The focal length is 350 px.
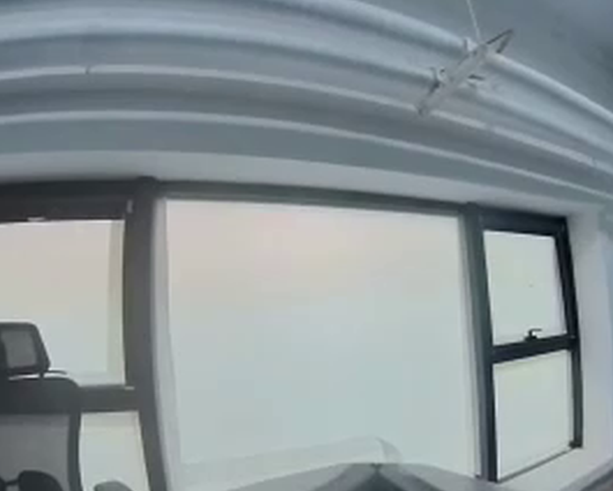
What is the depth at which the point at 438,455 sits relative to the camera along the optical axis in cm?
155.9

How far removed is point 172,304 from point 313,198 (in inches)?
31.96

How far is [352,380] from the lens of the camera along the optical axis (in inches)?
61.58

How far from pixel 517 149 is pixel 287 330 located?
5.128 feet

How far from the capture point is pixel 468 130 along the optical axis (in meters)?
1.57

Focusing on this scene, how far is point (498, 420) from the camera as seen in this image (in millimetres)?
1660

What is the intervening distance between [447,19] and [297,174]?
1241mm

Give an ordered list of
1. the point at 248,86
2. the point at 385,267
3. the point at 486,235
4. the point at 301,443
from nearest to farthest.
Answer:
the point at 248,86 < the point at 301,443 < the point at 385,267 < the point at 486,235

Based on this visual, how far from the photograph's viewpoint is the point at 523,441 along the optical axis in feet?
5.48

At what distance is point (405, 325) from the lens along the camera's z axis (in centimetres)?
169.4

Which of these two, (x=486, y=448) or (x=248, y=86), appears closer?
(x=248, y=86)

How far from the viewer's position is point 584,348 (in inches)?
71.41

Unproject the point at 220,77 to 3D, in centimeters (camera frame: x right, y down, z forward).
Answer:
(-32.7, -62.3, 126.3)

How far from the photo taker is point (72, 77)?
1.16m

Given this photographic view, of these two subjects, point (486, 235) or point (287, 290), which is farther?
point (486, 235)

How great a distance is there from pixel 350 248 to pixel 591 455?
2.09 metres

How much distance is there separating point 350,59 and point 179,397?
1.48 m

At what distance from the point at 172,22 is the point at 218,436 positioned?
1556 millimetres

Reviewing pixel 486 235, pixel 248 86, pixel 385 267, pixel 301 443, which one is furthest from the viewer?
pixel 486 235

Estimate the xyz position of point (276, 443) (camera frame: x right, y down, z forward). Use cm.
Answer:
(-15.8, 87.9, 142.3)

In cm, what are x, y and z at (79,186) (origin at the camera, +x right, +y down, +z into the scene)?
(-99.6, -27.2, 144.8)

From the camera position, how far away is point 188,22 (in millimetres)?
1015
